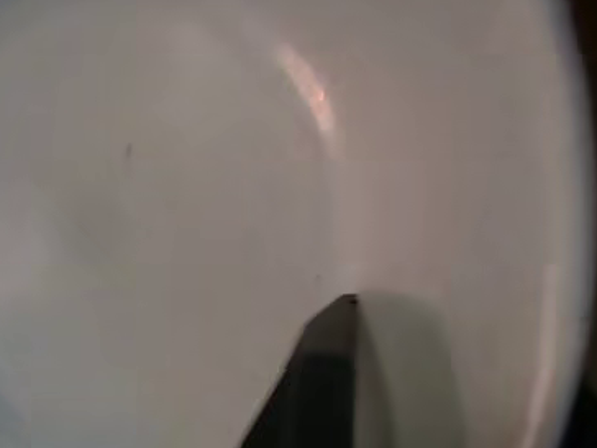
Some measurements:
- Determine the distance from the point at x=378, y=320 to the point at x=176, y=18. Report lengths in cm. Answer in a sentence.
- It comes to 6.0 cm.
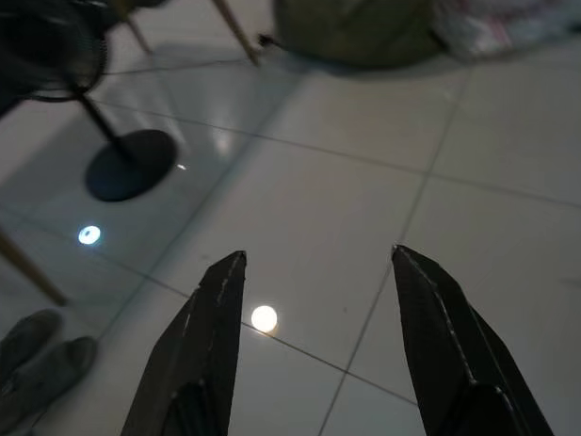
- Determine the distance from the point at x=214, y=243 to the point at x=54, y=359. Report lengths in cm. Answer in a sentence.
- It comes to 44.0 cm.
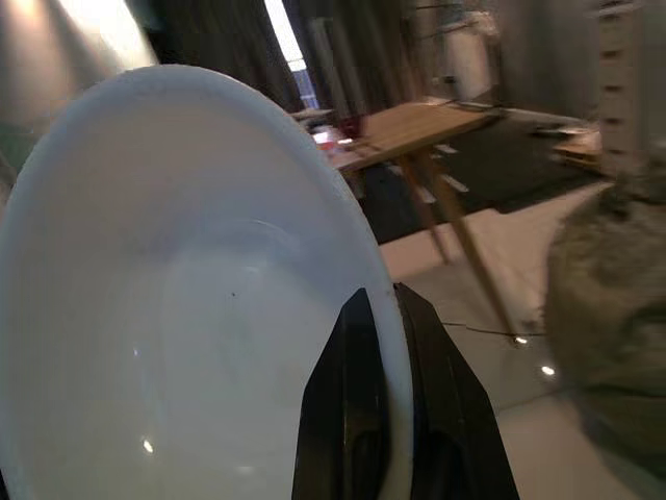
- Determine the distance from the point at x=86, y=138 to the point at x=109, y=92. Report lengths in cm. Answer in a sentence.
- It comes to 1.9 cm.
